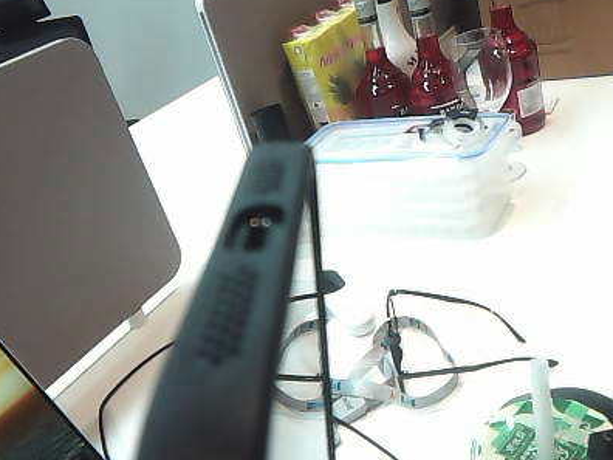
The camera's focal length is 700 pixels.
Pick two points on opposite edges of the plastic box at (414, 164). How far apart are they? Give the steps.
Actual span ≈ 16.2 cm
Edges: (413, 118), (418, 236)
Span in the image = √((418 − 413)² + (236 − 118)²) = 118 px
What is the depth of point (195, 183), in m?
1.291
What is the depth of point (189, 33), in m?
2.970
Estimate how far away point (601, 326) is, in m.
0.665
